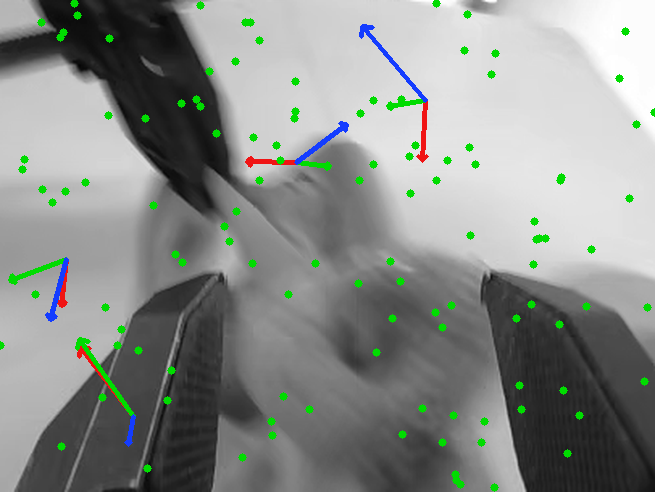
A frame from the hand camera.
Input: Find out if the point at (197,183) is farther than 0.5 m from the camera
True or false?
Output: False
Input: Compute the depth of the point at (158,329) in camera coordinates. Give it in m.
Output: 0.073 m
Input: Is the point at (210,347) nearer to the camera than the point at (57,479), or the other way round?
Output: The point at (57,479)
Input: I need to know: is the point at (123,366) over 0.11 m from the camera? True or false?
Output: False
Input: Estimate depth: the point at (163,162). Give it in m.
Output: 0.231 m
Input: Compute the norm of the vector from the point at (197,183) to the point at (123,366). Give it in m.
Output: 0.167 m
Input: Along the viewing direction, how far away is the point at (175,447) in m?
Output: 0.065 m
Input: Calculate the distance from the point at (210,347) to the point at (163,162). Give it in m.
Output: 0.159 m
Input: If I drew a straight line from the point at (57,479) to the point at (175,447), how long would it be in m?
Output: 0.012 m
